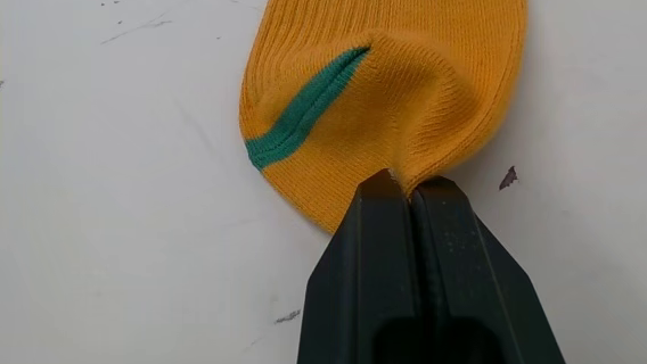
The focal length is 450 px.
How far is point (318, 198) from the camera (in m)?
0.10
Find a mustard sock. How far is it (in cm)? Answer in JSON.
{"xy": [385, 57], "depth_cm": 9.2}
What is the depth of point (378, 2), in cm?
13.3
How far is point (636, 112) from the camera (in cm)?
11.4
